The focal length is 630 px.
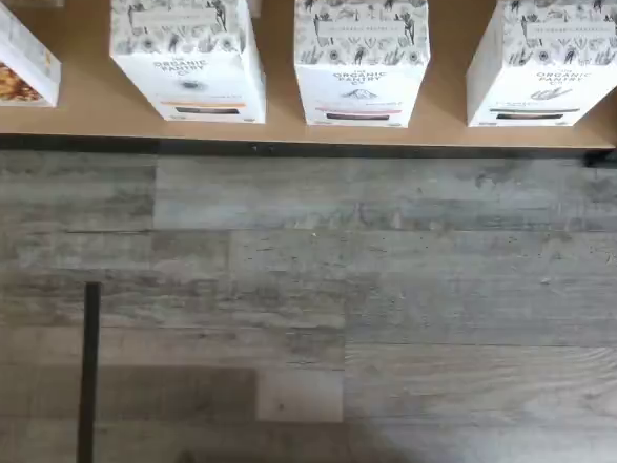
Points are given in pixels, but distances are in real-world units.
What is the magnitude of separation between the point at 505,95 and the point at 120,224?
1.616 ft

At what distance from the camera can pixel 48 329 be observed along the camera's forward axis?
806 millimetres

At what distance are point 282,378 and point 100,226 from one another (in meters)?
0.303

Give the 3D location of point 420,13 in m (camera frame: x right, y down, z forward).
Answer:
(0.100, -0.194, 0.569)

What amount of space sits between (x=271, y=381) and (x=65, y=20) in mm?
509

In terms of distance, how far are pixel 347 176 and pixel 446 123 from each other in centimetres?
14.4

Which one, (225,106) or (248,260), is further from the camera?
(248,260)

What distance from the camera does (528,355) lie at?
2.506 ft

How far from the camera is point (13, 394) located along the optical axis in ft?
2.614

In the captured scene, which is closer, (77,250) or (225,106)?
(225,106)

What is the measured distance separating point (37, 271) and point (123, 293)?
4.49 inches

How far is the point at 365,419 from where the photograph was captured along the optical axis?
762 millimetres

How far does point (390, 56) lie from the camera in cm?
57.1

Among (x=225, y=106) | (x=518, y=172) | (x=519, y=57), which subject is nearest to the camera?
(x=519, y=57)

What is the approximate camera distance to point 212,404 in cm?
77.8

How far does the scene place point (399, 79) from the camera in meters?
0.601

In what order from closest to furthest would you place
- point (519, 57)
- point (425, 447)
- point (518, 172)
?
point (519, 57), point (425, 447), point (518, 172)

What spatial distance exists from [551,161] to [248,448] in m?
0.521

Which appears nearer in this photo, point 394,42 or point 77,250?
point 394,42

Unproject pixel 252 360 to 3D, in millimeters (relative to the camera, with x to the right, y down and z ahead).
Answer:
(-69, 160, 783)

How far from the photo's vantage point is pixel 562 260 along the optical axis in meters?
0.781

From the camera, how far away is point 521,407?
75.4 cm

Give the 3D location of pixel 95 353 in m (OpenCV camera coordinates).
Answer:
(-0.265, 0.152, 0.798)
